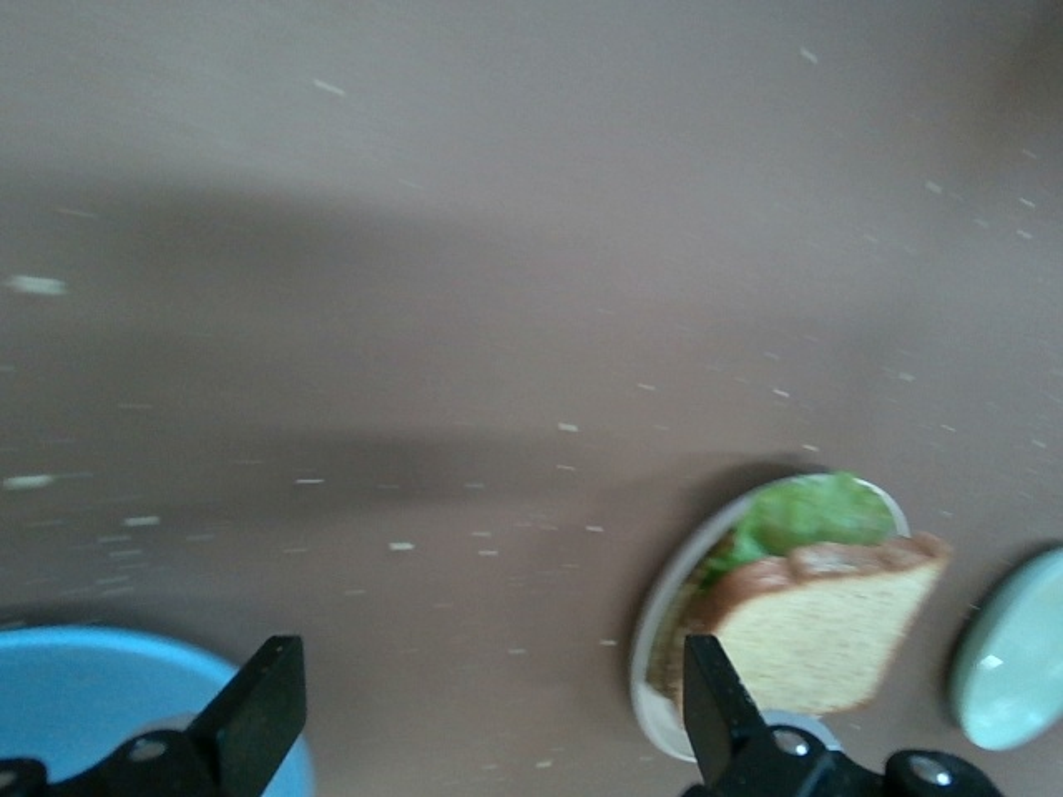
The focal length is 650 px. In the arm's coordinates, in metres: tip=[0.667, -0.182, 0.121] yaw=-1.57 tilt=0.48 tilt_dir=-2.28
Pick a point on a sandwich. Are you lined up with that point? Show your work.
Sandwich: at (809, 593)
Spot straight below the gripper: (400, 446)
Offset right in the picture ≈ 0.169 m
Offset up in the picture ≈ -0.078 m
Picture right, in the arm's axes = (cos(yaw), sin(yaw)) = (cos(-1.57), sin(-1.57)) = (0.001, -1.000)
Picture up, in the arm's axes = (-sin(yaw), cos(yaw)) = (1.000, 0.001)
Move = offset right · picture right + offset up · picture up = 0.169 · (0.001, -1.000) + (-0.078) · (1.000, 0.001) = (-0.078, -0.169) m
Goal = tip + move = (0.667, -0.182) + (-0.078, -0.169) = (0.589, -0.351) m
Distance to move = √((-0.078)² + (-0.169)²) = 0.186 m
Lined up (within 0.02 m)? 0.186 ≥ 0.02, so no
